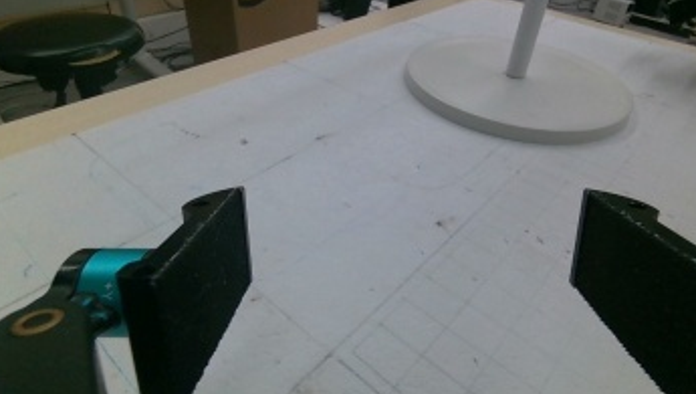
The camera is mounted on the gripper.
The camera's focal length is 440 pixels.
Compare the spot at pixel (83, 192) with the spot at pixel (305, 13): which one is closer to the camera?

spot at pixel (83, 192)

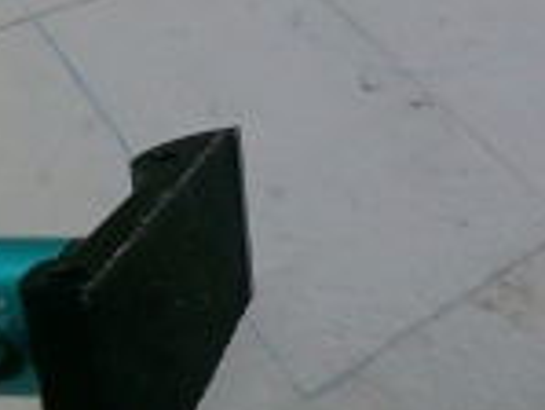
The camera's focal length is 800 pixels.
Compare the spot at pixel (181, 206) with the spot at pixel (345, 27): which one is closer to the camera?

spot at pixel (181, 206)

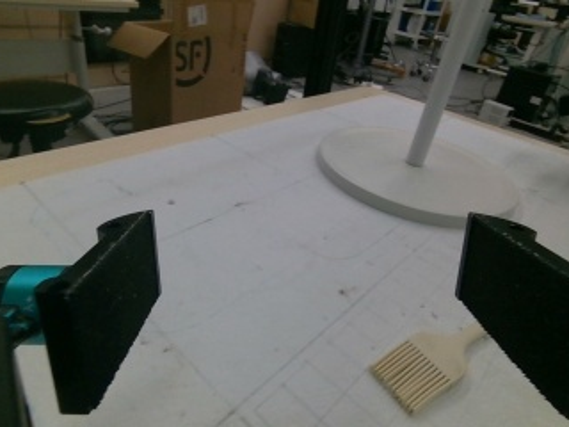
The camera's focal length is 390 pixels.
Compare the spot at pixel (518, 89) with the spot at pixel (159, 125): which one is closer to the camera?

spot at pixel (159, 125)

